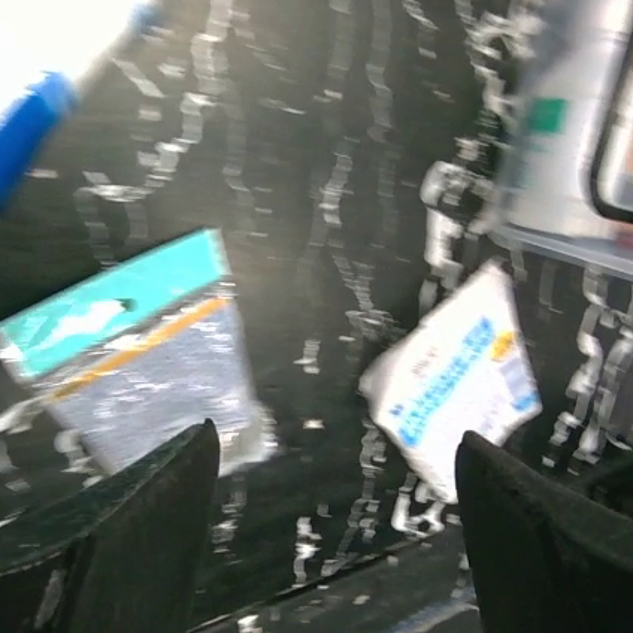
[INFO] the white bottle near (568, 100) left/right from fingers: 10 centimetres right
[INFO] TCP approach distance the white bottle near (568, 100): 17 centimetres
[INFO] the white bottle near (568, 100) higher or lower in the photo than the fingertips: higher
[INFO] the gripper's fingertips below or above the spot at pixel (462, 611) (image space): above
